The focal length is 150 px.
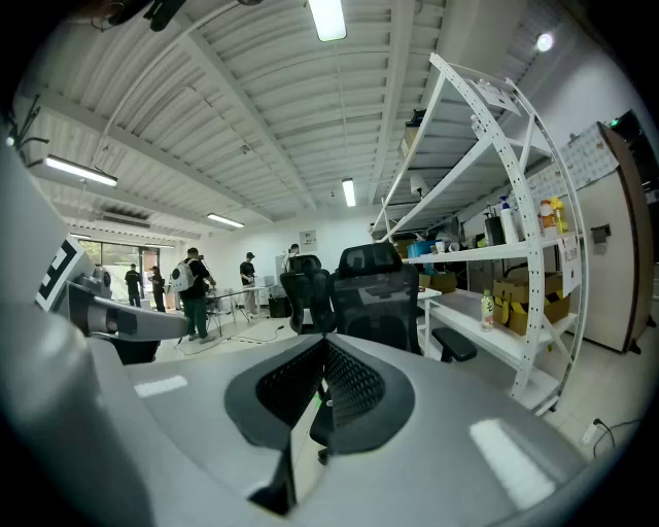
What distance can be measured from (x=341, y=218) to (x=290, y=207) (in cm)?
142.1

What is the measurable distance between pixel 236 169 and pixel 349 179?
1909 millimetres

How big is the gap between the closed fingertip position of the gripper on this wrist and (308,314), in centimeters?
139.6

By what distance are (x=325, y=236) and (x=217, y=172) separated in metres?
2.823

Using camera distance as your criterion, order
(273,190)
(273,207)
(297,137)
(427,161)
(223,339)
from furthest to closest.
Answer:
(273,207) → (273,190) → (223,339) → (297,137) → (427,161)

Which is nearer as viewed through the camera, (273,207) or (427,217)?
(427,217)

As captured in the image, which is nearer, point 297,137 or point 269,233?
point 297,137

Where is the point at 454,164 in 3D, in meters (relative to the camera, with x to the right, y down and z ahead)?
(1.189, -0.884, 1.079)

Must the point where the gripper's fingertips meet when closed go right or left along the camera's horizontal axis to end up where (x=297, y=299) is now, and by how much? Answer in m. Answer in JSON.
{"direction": "left", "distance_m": 0.281}

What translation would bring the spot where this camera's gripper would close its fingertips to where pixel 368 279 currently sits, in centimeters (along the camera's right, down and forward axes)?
(23.2, 6.2, 73.1)

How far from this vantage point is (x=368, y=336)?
0.753 m

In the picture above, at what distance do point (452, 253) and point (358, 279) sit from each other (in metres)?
0.553

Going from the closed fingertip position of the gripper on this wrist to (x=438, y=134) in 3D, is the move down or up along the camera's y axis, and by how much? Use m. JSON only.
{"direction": "up", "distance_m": 0.896}

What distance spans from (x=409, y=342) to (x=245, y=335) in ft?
8.641

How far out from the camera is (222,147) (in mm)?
1649

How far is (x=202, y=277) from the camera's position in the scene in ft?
6.709

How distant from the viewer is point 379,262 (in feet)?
2.705

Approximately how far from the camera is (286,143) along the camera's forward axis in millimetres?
1873

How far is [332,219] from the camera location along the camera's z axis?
4138mm

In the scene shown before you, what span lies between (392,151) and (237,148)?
243.9 cm

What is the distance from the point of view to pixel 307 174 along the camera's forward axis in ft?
8.954

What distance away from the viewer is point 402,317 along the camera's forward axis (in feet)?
2.356

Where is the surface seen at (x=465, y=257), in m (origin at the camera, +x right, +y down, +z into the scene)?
(0.680, -0.004, 0.616)

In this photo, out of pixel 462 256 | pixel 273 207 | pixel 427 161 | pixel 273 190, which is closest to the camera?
pixel 462 256

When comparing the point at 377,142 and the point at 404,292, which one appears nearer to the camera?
the point at 404,292

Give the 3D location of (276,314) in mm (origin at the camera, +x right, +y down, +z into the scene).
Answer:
(-1159, 1277, 3352)

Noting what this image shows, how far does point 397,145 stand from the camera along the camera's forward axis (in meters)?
2.060
